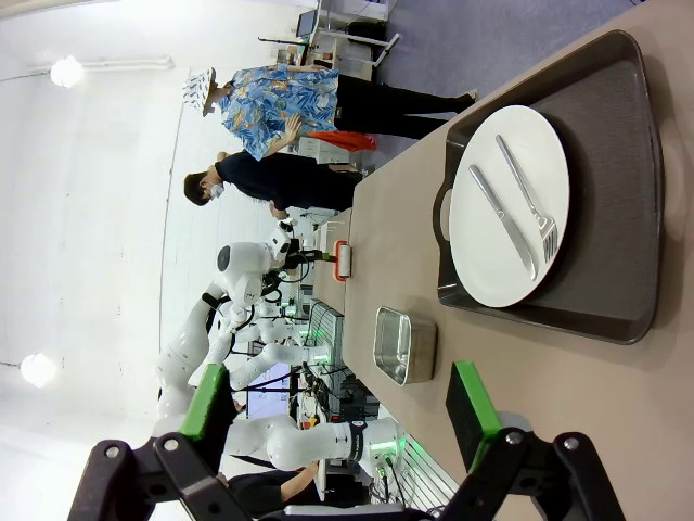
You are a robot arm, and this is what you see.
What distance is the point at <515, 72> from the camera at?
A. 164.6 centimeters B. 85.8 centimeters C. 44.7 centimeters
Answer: A.
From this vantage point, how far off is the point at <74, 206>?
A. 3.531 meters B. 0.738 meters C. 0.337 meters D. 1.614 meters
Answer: A.
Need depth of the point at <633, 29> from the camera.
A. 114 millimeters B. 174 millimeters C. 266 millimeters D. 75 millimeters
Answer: C.
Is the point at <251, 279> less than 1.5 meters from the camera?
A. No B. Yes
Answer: B.
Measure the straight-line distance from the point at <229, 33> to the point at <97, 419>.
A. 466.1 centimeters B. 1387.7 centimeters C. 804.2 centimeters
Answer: A.
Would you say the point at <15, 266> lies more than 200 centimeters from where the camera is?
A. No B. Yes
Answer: B.
